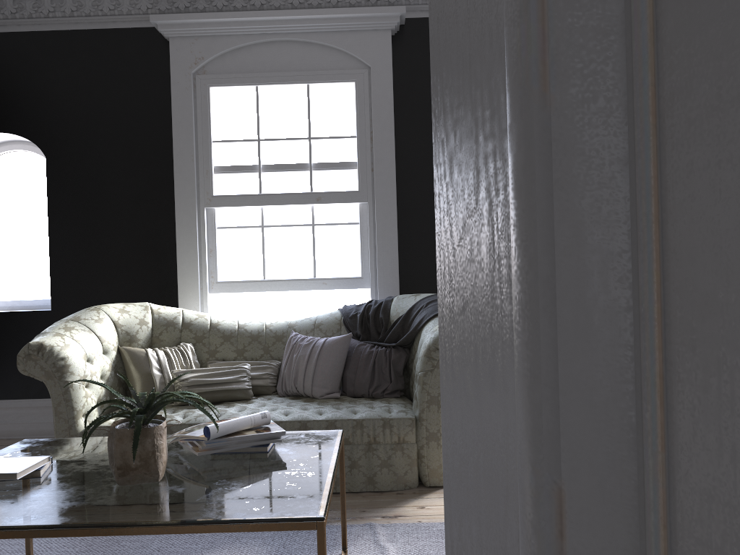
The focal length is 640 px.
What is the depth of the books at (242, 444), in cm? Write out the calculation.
Opposite edges: (188, 443), (283, 436)
Actual span ~ 38.5 cm
Apparent span = sqrt((283 - 188)**2 + (443 - 436)**2) = 95 px
Distance = focal length * actual span / apparent span = 640 * 38.5 / 95 = 259.4 cm
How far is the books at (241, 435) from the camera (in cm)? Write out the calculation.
Opposite edges: (204, 446), (280, 426)
Actual span ~ 31.8 cm
Apparent span = sqrt((280 - 204)**2 + (446 - 426)**2) = 79 px
Distance = focal length * actual span / apparent span = 640 * 31.8 / 79 = 257.6 cm
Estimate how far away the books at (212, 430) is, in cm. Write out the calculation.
Opposite edges: (168, 440), (270, 419)
Actual span ~ 42.2 cm
Apparent span = sqrt((270 - 168)**2 + (440 - 419)**2) = 104 px
Distance = focal length * actual span / apparent span = 640 * 42.2 / 104 = 259.7 cm
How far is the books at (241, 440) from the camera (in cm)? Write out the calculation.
Opposite edges: (200, 447), (285, 431)
Actual span ~ 34.8 cm
Apparent span = sqrt((285 - 200)**2 + (447 - 431)**2) = 86 px
Distance = focal length * actual span / apparent span = 640 * 34.8 / 86 = 259.0 cm
